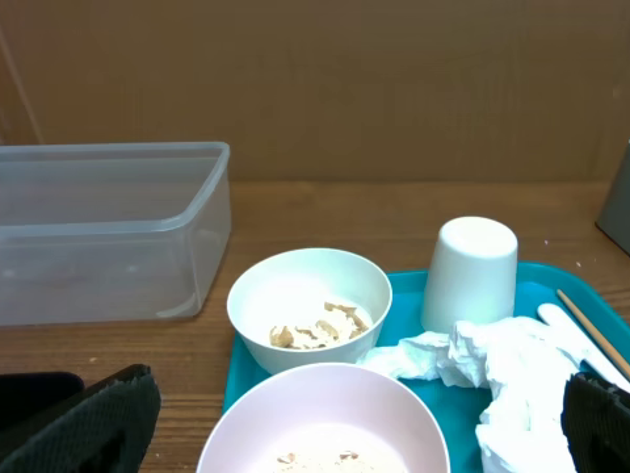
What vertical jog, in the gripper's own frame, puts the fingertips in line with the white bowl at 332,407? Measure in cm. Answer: down by 13.0 cm
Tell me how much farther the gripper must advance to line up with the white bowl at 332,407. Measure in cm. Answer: 11.2 cm
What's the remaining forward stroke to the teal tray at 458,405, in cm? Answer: 13.6 cm
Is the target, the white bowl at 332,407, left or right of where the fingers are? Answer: left
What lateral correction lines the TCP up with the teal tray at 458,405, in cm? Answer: right by 6.5 cm
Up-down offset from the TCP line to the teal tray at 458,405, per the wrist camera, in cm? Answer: down by 15.4 cm
